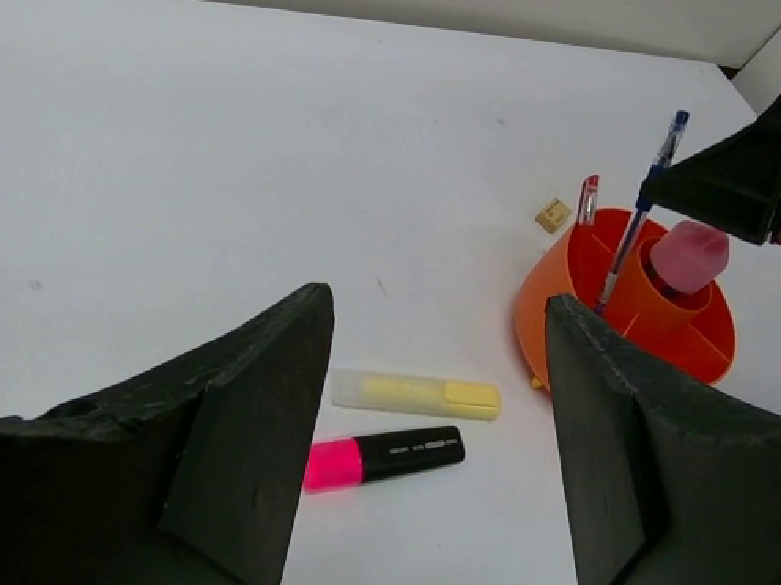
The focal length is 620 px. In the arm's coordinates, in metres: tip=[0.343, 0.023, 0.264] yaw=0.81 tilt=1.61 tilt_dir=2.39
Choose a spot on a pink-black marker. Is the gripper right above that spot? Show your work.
Pink-black marker: pixel (350, 463)
Going straight down, the gripper lands at: (252, 557)
Gap right in the picture: about 0.042 m
Gap up in the picture: about 0.051 m
Picture right, in the arm's axes = (cos(yaw), sin(yaw)) = (cos(0.81), sin(0.81)) = (0.689, 0.724)
Picture up, in the arm's axes = (-sin(yaw), cos(yaw)) = (-0.724, 0.689)
Move = gap right * picture right + gap up * picture up = 0.042 * (0.689, 0.724) + 0.051 * (-0.724, 0.689) = (-0.008, 0.066) m
New position = tip + move = (0.343, 0.023) + (-0.008, 0.066) = (0.335, 0.089) m
Length of the move = sqrt((-0.008)^2 + 0.066^2) = 0.066 m
Lined up (within 0.02 m)? 0.066 >= 0.02, so no
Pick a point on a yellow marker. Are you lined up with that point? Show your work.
Yellow marker: pixel (356, 389)
Going straight down, the gripper lands at: (252, 557)
Gap right in the picture: about 0.041 m
Gap up in the picture: about 0.102 m
Picture right, in the arm's axes = (cos(yaw), sin(yaw)) = (cos(0.81), sin(0.81)) = (0.689, 0.724)
Picture up, in the arm's axes = (-sin(yaw), cos(yaw)) = (-0.724, 0.689)
Move = gap right * picture right + gap up * picture up = 0.041 * (0.689, 0.724) + 0.102 * (-0.724, 0.689) = (-0.046, 0.100) m
New position = tip + move = (0.343, 0.023) + (-0.046, 0.100) = (0.297, 0.123) m
Length of the move = sqrt((-0.046)^2 + 0.100^2) = 0.110 m
Lined up (within 0.02 m)? 0.110 >= 0.02, so no
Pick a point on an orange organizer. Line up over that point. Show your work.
Orange organizer: pixel (688, 331)
Going straight down, the gripper lands at: (252, 557)
Gap right in the picture: about 0.252 m
Gap up in the picture: about 0.152 m
Picture right, in the arm's axes = (cos(yaw), sin(yaw)) = (cos(0.81), sin(0.81)) = (0.689, 0.724)
Picture up, in the arm's axes = (-sin(yaw), cos(yaw)) = (-0.724, 0.689)
Move = gap right * picture right + gap up * picture up = 0.252 * (0.689, 0.724) + 0.152 * (-0.724, 0.689) = (0.064, 0.287) m
New position = tip + move = (0.343, 0.023) + (0.064, 0.287) = (0.407, 0.310) m
Length of the move = sqrt(0.064^2 + 0.287^2) = 0.294 m
Lined up before the move (within 0.02 m)? 0.294 >= 0.02, so no
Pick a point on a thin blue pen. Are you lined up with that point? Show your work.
Thin blue pen: pixel (665, 158)
Going straight down, the gripper lands at: (252, 557)
Gap right in the picture: about 0.183 m
Gap up in the picture: about 0.215 m
Picture right, in the arm's axes = (cos(yaw), sin(yaw)) = (cos(0.81), sin(0.81)) = (0.689, 0.724)
Picture up, in the arm's axes = (-sin(yaw), cos(yaw)) = (-0.724, 0.689)
Move = gap right * picture right + gap up * picture up = 0.183 * (0.689, 0.724) + 0.215 * (-0.724, 0.689) = (-0.030, 0.281) m
New position = tip + move = (0.343, 0.023) + (-0.030, 0.281) = (0.313, 0.304) m
Length of the move = sqrt((-0.030)^2 + 0.281^2) = 0.283 m
Lined up (within 0.02 m)? 0.283 >= 0.02, so no
